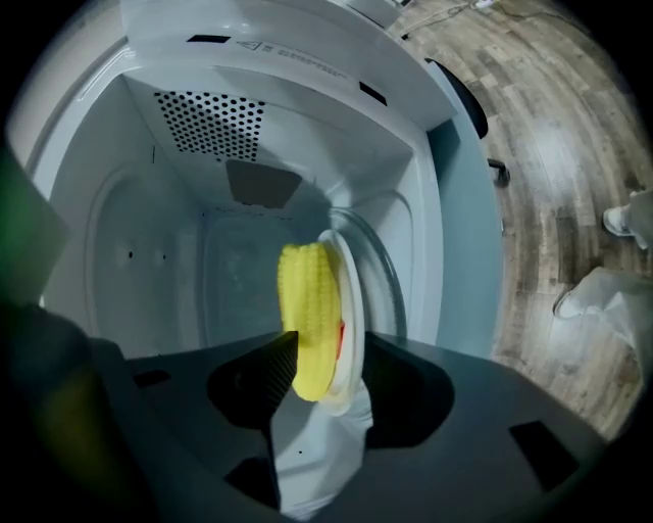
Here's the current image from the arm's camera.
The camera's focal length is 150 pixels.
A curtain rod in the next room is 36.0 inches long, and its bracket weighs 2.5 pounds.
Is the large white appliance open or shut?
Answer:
The large white appliance is open.
Depth of the point at column 448, row 227 from the viewer (centimeters)? Leave out the unit.
Answer:
9.9
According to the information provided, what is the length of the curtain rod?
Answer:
36.0 inches
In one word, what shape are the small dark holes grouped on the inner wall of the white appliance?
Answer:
Round
Estimate the camera's range to the yellow corn cob located at column 309, row 317. Report lengths in centimeters. Leave out the unit.
Answer:
9.9
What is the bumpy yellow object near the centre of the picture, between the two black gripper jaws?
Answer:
A corn cob
